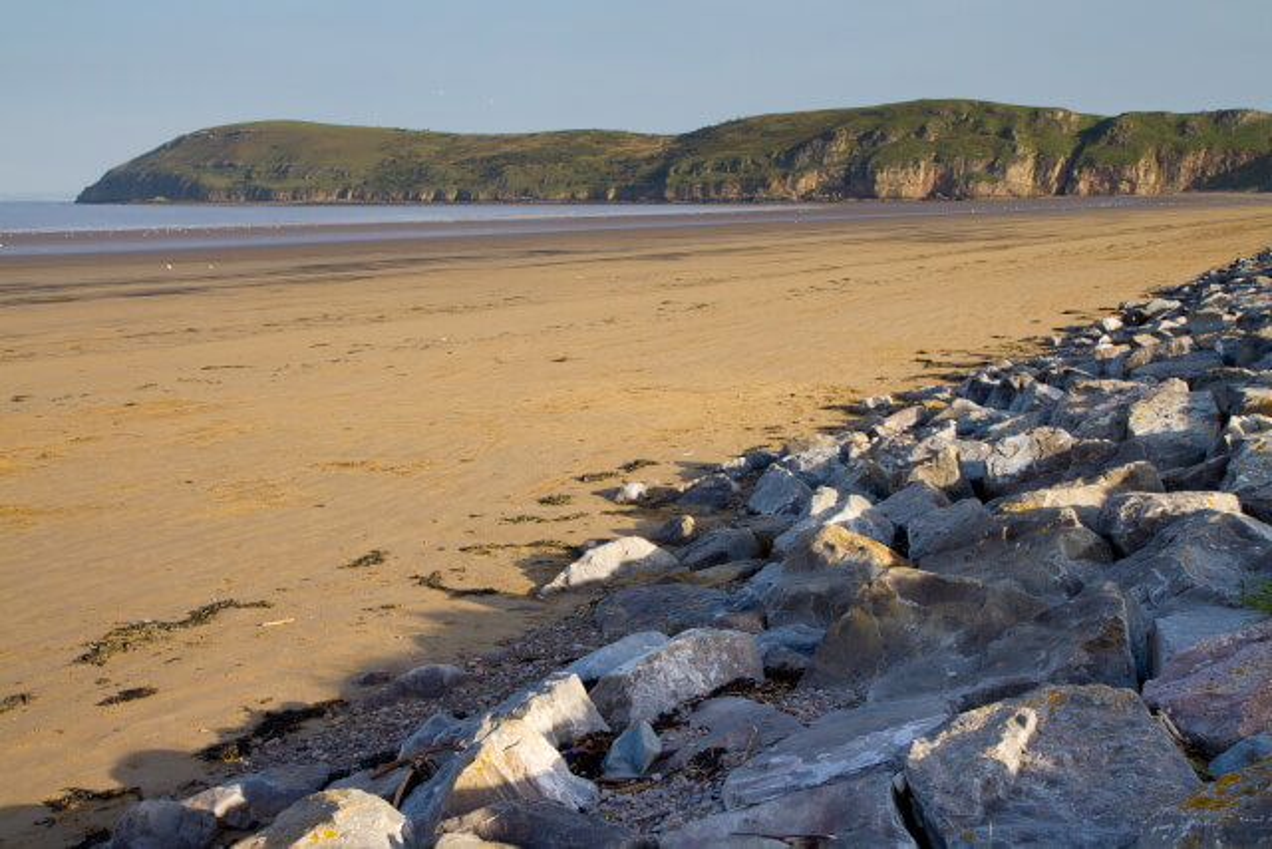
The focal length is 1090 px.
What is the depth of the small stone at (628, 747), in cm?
349.6
